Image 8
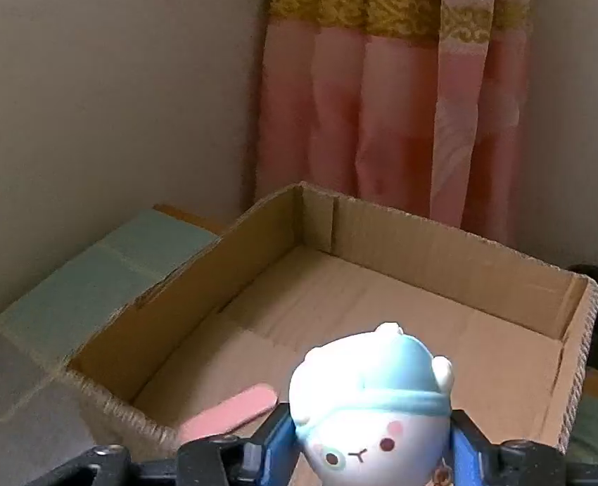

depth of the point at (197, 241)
The point at (197, 241) sits about 48.7cm away.
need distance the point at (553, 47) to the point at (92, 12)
It comes to 77.9cm.
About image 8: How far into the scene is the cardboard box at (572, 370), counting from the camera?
27.5cm, roughly.
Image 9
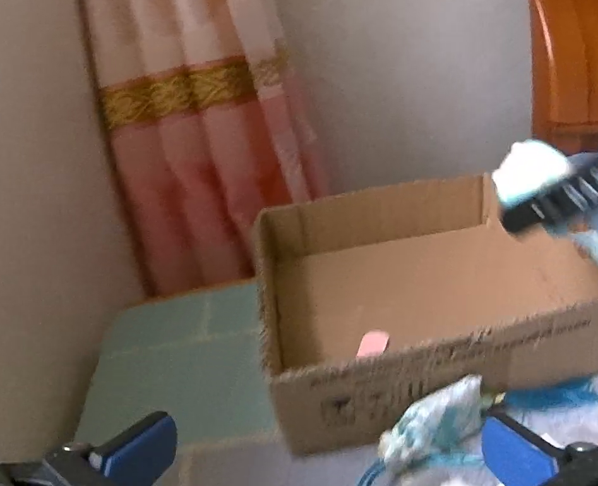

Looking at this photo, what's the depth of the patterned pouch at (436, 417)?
The camera is 25.9cm from the patterned pouch at (436, 417).
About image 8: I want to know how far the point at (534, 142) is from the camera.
Depth: 93.4cm.
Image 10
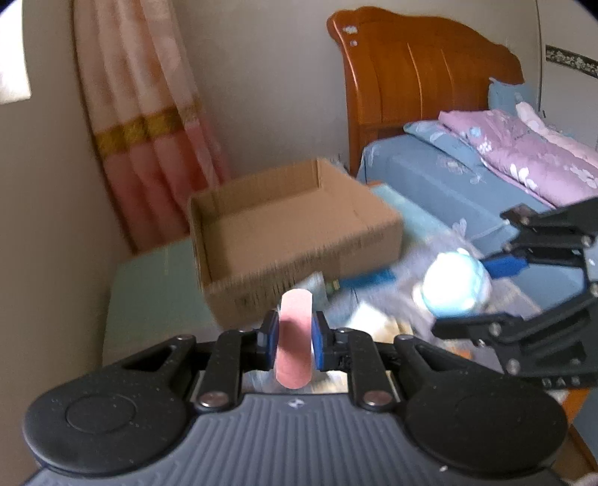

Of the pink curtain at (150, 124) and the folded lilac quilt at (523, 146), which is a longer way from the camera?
The farther one is the folded lilac quilt.
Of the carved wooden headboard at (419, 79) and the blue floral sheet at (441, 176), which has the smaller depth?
The blue floral sheet.
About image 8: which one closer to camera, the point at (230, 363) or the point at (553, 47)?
The point at (230, 363) is closer to the camera.
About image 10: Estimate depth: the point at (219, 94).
92.7cm from the camera.
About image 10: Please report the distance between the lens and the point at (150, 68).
The point at (150, 68) sits about 49.5cm away.
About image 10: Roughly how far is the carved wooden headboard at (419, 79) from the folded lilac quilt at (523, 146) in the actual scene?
They're about 57.4cm apart.
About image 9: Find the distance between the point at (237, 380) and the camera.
Roughly 37.0cm from the viewpoint.
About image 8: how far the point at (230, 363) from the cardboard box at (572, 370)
I get 22.0cm.
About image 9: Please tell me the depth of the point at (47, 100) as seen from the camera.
48.0cm.
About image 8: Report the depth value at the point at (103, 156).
Close to 51.0cm.
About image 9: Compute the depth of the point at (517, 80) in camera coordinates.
About 110.7cm.
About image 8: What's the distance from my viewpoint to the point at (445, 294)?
Estimated at 40.3cm.
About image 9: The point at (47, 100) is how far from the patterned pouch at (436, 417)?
51.6cm
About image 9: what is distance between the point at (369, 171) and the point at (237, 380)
88.6cm or so.
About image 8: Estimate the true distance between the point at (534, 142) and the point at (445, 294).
Looks like 67.3cm.
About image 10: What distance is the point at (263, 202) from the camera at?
The camera is 50.9cm from the point at (263, 202).
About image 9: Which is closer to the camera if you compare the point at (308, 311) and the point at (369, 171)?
That's the point at (308, 311).
